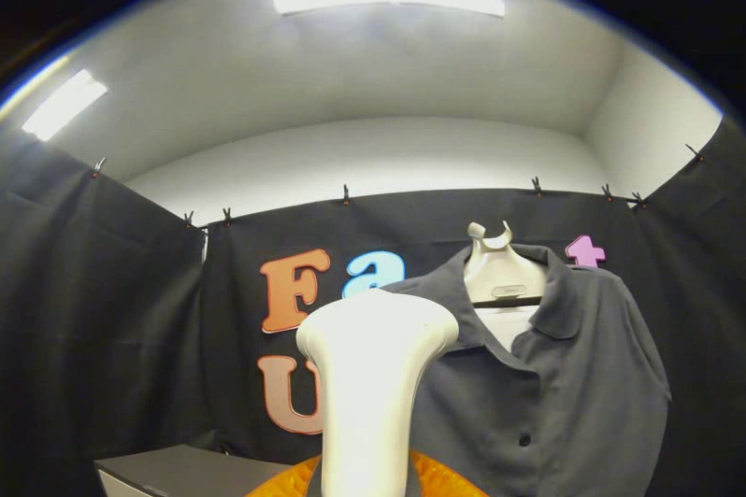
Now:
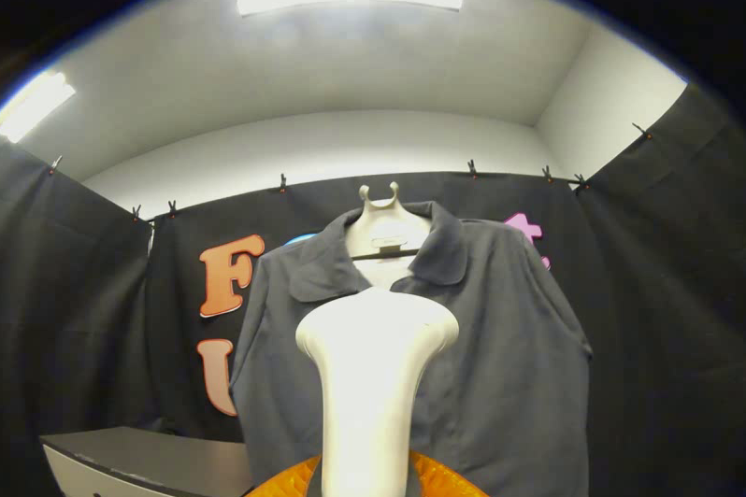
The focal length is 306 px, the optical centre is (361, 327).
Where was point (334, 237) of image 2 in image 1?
[454, 283]
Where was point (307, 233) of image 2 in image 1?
[375, 250]
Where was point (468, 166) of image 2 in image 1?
[533, 184]
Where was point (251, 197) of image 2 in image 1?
[312, 208]
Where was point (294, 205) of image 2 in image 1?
[360, 220]
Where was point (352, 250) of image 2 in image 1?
[472, 298]
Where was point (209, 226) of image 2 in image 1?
[269, 237]
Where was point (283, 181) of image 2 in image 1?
[346, 193]
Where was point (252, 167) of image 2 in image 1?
[310, 175]
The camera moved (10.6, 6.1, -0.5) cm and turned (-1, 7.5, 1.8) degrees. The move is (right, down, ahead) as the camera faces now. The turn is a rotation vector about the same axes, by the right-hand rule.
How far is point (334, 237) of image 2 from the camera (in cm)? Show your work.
In image 1: (454, 283)
Lens distortion: too large to triangulate
Depth by eye ~ 40.1 cm
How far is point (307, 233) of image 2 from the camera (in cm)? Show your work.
In image 1: (375, 250)
Lens distortion: too large to triangulate
Depth by eye ~ 113.4 cm
